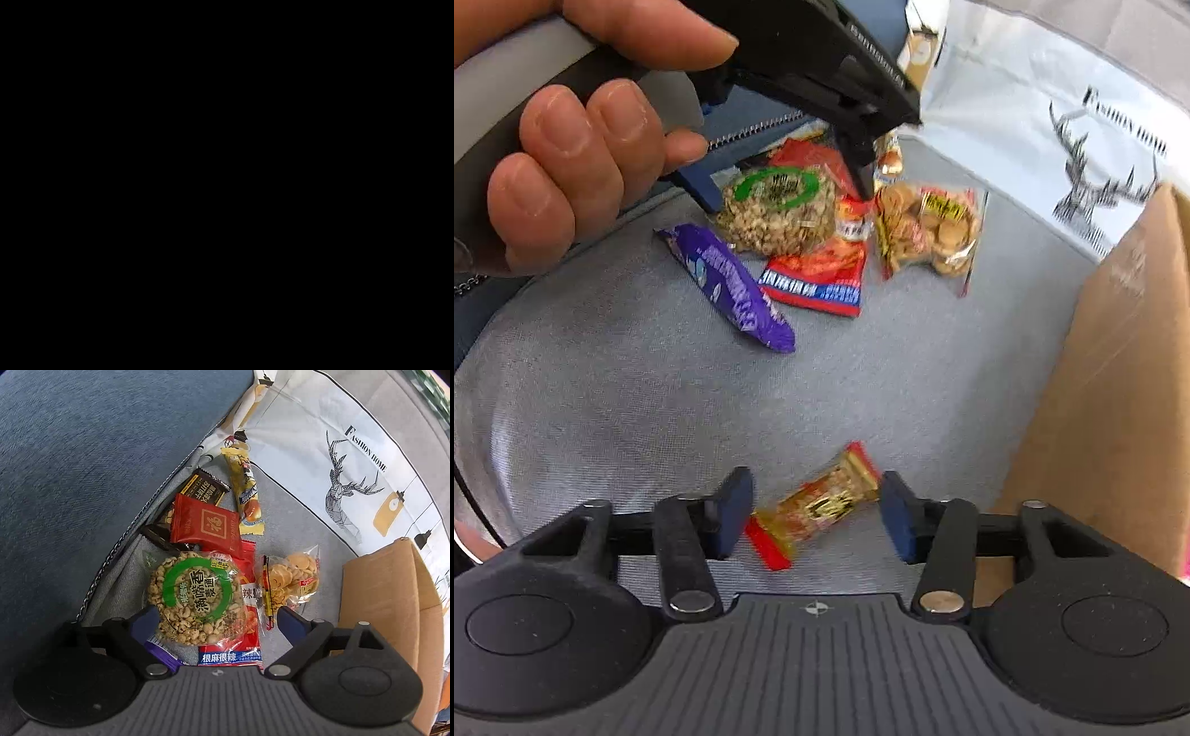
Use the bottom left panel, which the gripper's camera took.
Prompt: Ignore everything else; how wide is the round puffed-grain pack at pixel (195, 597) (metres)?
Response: Just about 0.079 meters.

